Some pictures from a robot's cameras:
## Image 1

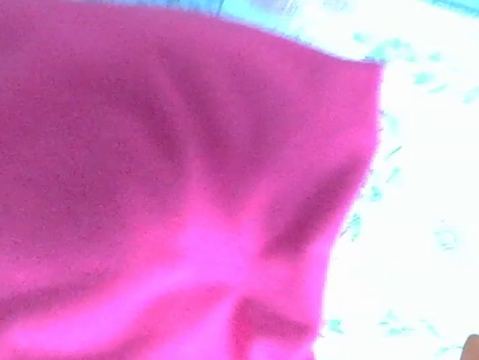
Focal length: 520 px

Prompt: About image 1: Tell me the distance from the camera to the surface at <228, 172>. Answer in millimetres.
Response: about 149 millimeters

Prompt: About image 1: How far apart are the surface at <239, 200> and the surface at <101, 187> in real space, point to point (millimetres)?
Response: about 39 millimeters

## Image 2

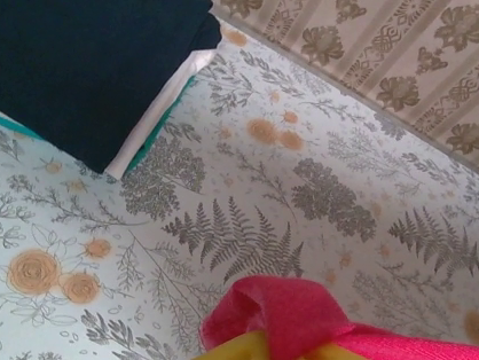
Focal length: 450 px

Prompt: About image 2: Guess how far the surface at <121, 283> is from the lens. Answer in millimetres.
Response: about 410 millimeters

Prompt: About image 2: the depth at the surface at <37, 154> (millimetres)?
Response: about 443 millimeters

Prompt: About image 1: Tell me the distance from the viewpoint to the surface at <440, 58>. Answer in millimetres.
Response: about 346 millimeters

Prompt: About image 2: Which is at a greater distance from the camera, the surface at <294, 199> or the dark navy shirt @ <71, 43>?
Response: the surface at <294, 199>

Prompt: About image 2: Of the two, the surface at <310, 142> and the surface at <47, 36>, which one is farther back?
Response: the surface at <310, 142>

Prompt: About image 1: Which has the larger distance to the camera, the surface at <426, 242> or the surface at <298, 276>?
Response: the surface at <426, 242>

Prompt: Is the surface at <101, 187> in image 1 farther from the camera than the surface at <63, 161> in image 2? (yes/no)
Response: no

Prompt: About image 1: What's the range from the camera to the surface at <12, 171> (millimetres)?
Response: about 141 millimeters

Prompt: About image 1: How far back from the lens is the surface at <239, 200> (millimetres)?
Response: about 150 millimeters

